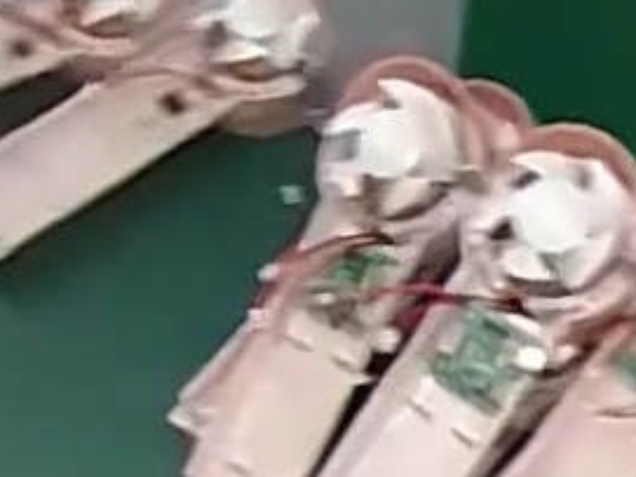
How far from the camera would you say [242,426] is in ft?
1.697

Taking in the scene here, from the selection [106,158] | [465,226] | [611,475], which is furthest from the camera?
[106,158]

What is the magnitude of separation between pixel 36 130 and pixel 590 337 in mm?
237

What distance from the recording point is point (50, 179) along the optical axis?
56.5cm

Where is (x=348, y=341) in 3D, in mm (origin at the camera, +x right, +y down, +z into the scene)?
(11, 37, 513)

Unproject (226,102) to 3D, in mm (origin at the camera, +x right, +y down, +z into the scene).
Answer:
(-37, -56, 587)

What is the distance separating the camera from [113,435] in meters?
0.629

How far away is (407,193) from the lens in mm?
505

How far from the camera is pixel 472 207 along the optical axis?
499 millimetres

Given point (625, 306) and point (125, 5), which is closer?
point (625, 306)

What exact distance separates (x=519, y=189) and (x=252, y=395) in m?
0.123

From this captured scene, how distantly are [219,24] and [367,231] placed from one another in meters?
0.123

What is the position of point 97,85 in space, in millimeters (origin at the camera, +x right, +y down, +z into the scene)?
(-88, -62, 586)

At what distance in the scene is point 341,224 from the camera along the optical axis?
1.717 feet

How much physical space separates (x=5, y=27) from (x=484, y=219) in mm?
225

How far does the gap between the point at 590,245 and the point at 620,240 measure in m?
0.012

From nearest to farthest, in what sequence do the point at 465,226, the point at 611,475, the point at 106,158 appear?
the point at 611,475
the point at 465,226
the point at 106,158

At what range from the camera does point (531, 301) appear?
478 mm

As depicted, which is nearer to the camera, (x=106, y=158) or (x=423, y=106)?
(x=423, y=106)

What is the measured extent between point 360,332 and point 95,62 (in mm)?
171

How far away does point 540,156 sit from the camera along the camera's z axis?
0.485 metres

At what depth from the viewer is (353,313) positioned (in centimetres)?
50.9
